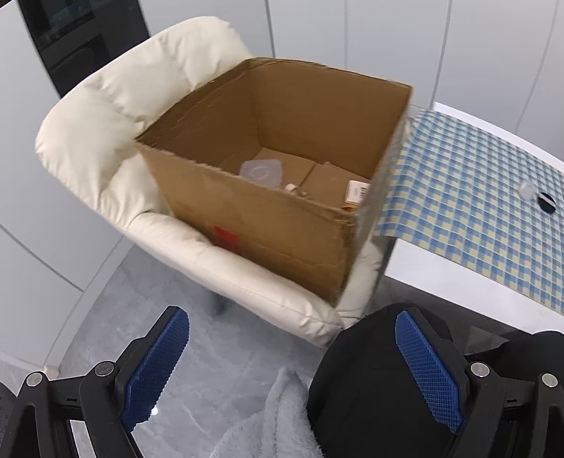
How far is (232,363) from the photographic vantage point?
756 millimetres

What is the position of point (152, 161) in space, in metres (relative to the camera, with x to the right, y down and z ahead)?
(-0.165, -0.087, 0.326)

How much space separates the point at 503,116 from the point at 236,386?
1.600 meters

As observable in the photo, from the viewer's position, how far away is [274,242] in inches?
12.89

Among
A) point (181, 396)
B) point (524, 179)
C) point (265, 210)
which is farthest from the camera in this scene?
point (181, 396)

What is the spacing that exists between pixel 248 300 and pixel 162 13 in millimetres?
999

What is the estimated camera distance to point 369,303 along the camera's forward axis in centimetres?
43.8

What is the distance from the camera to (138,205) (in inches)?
16.13

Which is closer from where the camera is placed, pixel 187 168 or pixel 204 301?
pixel 187 168

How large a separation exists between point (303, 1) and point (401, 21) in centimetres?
48.6

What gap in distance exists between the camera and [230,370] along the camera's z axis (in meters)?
0.746

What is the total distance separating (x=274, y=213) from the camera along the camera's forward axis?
0.277 meters

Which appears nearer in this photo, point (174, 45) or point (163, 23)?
point (174, 45)

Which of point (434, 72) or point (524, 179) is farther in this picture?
point (434, 72)

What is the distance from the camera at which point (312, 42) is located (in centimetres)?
123.3

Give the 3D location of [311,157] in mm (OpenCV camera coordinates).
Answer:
(61, -148, 570)

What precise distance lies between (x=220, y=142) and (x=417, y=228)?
376 mm

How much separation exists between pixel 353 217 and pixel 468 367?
171 millimetres

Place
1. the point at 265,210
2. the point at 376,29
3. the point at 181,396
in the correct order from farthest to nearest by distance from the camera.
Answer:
the point at 376,29, the point at 181,396, the point at 265,210

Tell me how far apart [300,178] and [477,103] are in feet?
3.748

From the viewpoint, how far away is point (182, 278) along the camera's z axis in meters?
0.936

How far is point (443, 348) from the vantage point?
3.00 inches

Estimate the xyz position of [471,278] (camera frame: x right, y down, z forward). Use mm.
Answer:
(288, 75, 353)
